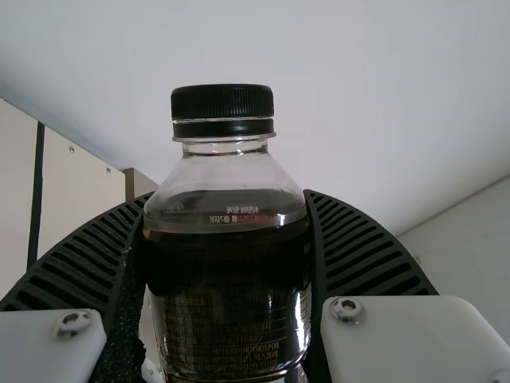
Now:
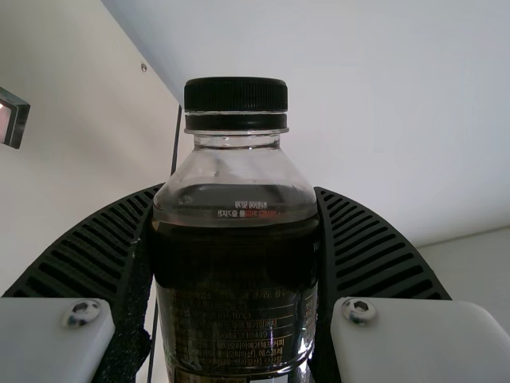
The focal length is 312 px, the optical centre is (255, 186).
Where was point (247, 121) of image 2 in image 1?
moved
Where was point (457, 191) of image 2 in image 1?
[397, 162]
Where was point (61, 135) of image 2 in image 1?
out of view
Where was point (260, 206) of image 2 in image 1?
moved
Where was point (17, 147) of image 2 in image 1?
out of view
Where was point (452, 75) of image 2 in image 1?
[325, 25]
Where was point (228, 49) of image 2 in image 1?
[59, 37]
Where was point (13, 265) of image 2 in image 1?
out of view
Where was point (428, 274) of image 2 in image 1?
on the gripper
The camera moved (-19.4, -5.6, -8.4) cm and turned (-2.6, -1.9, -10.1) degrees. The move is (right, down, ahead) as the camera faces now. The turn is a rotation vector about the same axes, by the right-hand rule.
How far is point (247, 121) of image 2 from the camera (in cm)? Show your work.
Same point in image 1: it moved, so can't triangulate
Depth by eye ~ 10.1 cm
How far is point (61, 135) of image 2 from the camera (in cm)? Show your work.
Same point in image 1: out of view, so can't triangulate
Depth by eye ~ 39.4 cm
